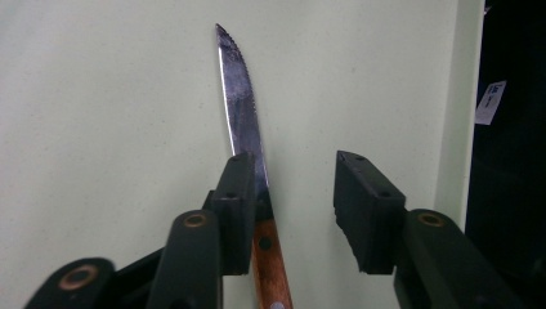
(1) Estimate how far from the lens the spot at pixel (166, 137) is.
[A] 44.0 cm
[B] 15.0 cm
[C] 8.8 cm
[D] 25.7 cm
Solution: B
(2) I'd like the distance from the camera to the knife seen at (242, 108).
[A] 46.9 cm
[B] 32.2 cm
[C] 22.1 cm
[D] 15.2 cm
Solution: D
(3) Tell me the distance from the camera to the spot at pixel (236, 171).
[A] 8.9 cm
[B] 4.3 cm
Solution: A
(4) The spot at pixel (249, 276) — depth?
[A] 13.2 cm
[B] 18.9 cm
Solution: A
(5) distance camera the spot at pixel (193, 98)
[A] 34.6 cm
[B] 15.7 cm
Solution: B
(6) Camera distance of the spot at pixel (138, 209)?
[A] 65.8 cm
[B] 13.9 cm
[C] 6.4 cm
[D] 30.2 cm
Solution: B
(7) Between the spot at pixel (527, 116) and the spot at pixel (21, 219), which is nearer the lens?
[A] the spot at pixel (21, 219)
[B] the spot at pixel (527, 116)
Solution: A
